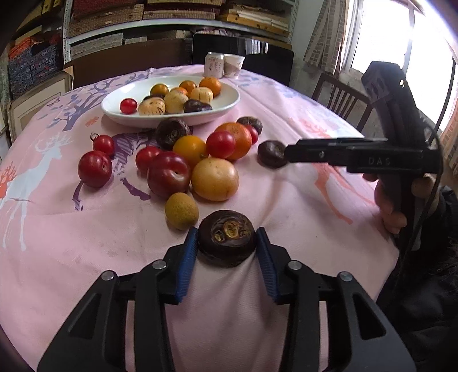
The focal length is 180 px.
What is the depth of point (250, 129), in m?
0.223
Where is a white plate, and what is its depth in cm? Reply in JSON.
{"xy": [137, 91], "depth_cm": 30.9}
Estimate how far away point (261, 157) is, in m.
0.206
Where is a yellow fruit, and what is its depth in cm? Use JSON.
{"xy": [182, 211], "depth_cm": 12.5}
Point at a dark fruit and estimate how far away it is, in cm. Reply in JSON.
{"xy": [226, 233], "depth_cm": 11.1}
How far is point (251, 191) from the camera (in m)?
0.176
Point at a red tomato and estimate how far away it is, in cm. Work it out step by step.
Position in the image: (220, 142)
Edge pixels: (206, 144), (235, 144)
Size in the image = 235 - 206 = 29 px
True size ≈ 2.8 cm
Distance from the camera = focal length · true size / size in the image = 180 · 2.8 / 29 = 17.4 cm
